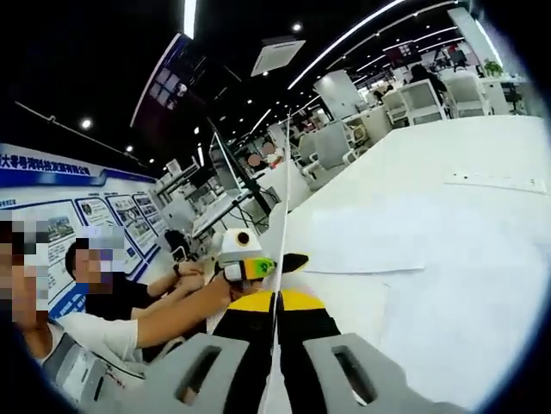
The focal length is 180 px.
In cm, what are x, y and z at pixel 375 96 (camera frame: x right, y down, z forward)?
(245.3, -277.3, 330.0)

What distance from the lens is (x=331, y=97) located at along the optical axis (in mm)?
4807

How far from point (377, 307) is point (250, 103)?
19.582 feet

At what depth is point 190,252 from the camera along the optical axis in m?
2.569

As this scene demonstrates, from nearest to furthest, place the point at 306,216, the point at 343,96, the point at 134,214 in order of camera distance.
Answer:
1. the point at 306,216
2. the point at 134,214
3. the point at 343,96

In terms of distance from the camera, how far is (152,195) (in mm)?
3862

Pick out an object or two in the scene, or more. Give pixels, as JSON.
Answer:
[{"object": "white table", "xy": [482, 164]}, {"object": "small paper strip", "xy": [495, 181]}, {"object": "blue poster wall", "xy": [77, 216]}]

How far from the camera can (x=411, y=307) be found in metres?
0.143

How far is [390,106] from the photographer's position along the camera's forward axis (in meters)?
2.425

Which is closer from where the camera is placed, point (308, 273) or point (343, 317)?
point (343, 317)

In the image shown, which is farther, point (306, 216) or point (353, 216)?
point (306, 216)

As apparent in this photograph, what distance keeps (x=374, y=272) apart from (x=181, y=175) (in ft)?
16.165

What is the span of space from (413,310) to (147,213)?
3.993m

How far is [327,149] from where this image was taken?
1.980 metres

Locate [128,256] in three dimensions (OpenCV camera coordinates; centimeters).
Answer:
(-182.3, 58.6, 163.8)

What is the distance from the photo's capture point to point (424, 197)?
27.4 cm

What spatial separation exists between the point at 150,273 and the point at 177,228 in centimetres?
202.9

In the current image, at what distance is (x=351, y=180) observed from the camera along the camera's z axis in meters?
0.568
